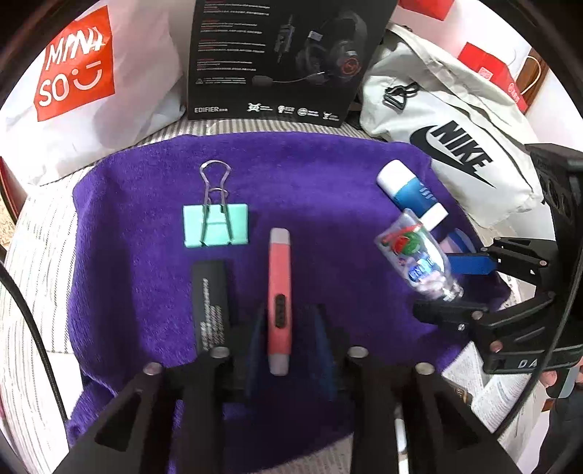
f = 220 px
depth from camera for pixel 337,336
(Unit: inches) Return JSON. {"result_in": 3.6}
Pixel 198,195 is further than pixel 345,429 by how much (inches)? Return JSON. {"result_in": 2.3}
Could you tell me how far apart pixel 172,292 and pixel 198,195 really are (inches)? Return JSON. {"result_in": 3.0}
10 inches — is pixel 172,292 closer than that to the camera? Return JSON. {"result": true}
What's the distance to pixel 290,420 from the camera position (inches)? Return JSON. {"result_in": 3.9}
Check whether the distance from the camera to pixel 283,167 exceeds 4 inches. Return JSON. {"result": true}
